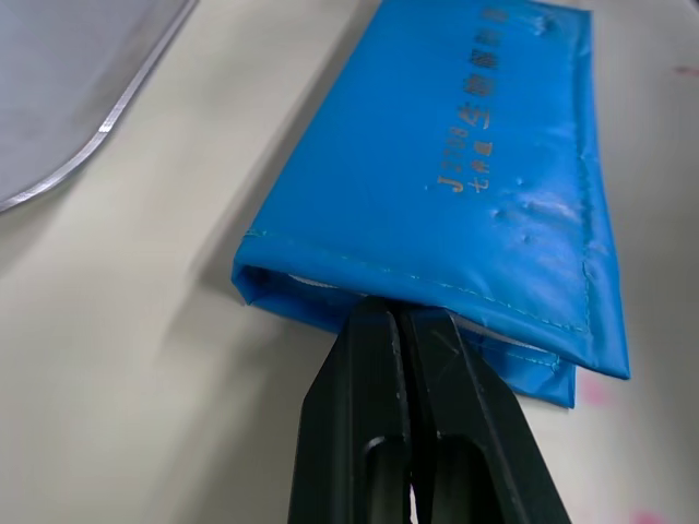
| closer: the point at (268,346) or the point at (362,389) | The point at (362,389). |
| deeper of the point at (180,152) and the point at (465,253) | The point at (180,152). |
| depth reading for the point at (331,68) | 0.16 metres. |
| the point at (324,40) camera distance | 0.17 metres. |
